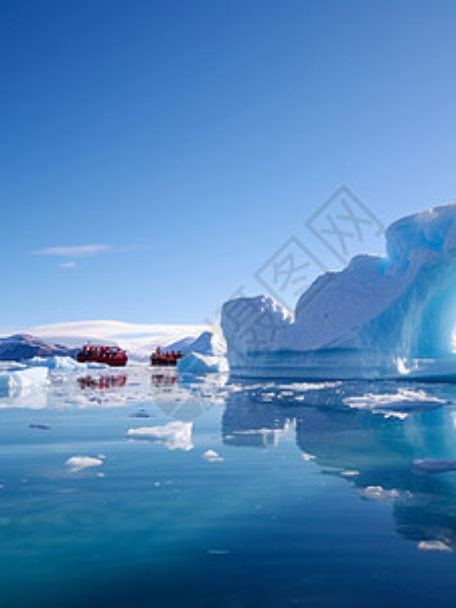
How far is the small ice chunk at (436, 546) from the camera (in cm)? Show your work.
Edge pixels: (417, 545), (451, 547)
Real size ≈ 16.9 cm
Size in pixels = √((451 − 417)² + (547 − 545)²) = 34 px
Focal length ≈ 500 px
Depth = focal length × real size ÷ size in pixels = 500 × 16.9 ÷ 34 = 248.5 cm
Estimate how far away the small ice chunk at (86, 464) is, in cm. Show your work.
Edge pixels: (66, 465), (102, 459)
Real size ≈ 32.4 cm
Size in pixels = √((102 − 66)² + (465 − 459)²) = 36 px
Depth = focal length × real size ÷ size in pixels = 500 × 32.4 ÷ 36 = 450.0 cm
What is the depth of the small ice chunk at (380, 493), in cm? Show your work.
Edge pixels: (359, 492), (400, 493)
Real size ≈ 27.5 cm
Size in pixels = √((400 − 359)² + (493 − 492)²) = 41 px
Depth = focal length × real size ÷ size in pixels = 500 × 27.5 ÷ 41 = 335.4 cm
